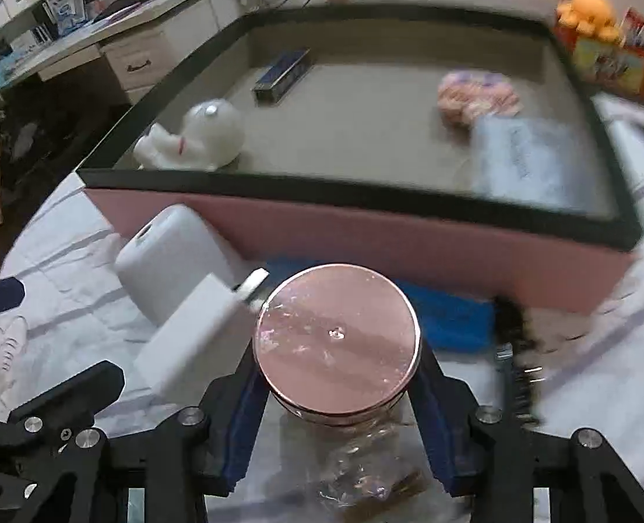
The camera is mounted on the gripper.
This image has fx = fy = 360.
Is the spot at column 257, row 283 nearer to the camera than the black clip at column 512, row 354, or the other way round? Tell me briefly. The black clip at column 512, row 354 is nearer.
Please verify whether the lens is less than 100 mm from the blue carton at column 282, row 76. no
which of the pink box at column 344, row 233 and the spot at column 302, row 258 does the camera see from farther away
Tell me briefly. The spot at column 302, row 258 sits farther back.
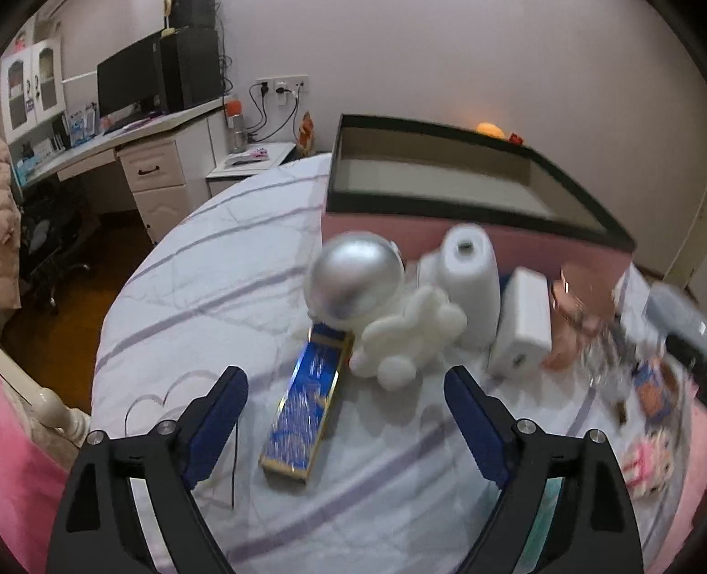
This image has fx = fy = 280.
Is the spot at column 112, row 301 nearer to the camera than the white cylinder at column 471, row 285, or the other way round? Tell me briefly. The white cylinder at column 471, row 285 is nearer.
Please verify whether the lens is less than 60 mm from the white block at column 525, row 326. no
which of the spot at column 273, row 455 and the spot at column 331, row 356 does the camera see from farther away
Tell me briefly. The spot at column 331, row 356 sits farther back.
